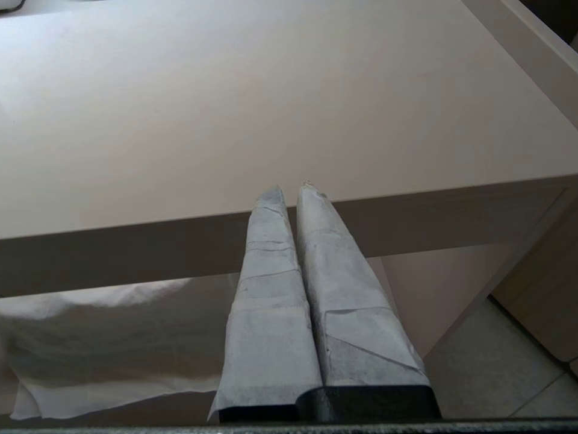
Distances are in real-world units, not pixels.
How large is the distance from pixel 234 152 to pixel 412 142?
0.118 meters

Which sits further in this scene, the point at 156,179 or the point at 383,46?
the point at 383,46

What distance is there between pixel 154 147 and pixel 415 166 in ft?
0.557

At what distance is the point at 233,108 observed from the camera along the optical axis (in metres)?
0.283

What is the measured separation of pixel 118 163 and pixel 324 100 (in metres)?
0.152

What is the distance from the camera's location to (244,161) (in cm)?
24.8

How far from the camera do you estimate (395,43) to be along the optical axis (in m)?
0.341

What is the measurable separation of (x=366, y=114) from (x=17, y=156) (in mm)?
242

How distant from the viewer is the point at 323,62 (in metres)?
0.323

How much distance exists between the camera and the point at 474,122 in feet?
0.899

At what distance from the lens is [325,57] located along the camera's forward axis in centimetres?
32.7

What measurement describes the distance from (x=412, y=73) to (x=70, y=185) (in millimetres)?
263

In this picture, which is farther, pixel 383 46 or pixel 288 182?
pixel 383 46

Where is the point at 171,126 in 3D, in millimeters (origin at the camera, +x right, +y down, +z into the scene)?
(-83, -64, 269)

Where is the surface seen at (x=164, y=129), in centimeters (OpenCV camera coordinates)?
(-8.8, -6.1, 26.8)

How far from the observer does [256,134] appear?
0.265 meters

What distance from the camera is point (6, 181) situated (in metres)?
0.235

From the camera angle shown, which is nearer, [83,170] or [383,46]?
[83,170]

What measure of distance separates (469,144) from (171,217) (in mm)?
195

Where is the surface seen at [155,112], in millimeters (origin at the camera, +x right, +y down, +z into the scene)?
(-98, -77, 279)

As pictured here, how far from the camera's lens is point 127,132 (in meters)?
0.265
